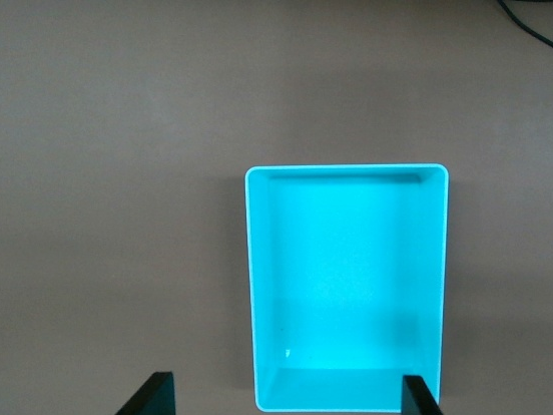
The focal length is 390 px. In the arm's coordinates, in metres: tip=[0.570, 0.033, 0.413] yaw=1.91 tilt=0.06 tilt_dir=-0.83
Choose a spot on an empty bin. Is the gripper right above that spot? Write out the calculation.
Empty bin: pixel (347, 287)
Spot straight below the gripper: (322, 243)
Offset right in the picture ≈ 0.036 m
Offset up in the picture ≈ -0.066 m
Picture right, in the arm's axes = (cos(yaw), sin(yaw)) = (cos(1.91), sin(1.91)) = (-0.333, 0.943)
Picture up, in the arm's axes = (-sin(yaw), cos(yaw)) = (-0.943, -0.333)
Move = offset right × picture right + offset up × picture up = 0.036 × (-0.333, 0.943) + (-0.066) × (-0.943, -0.333) = (0.050, 0.056) m
Goal = tip + move = (0.570, 0.033) + (0.050, 0.056) = (0.620, 0.089) m
Length of the move = √(0.050² + 0.056²) = 0.075 m
Lined up (within 0.02 m)? 0.075 ≥ 0.02, so no
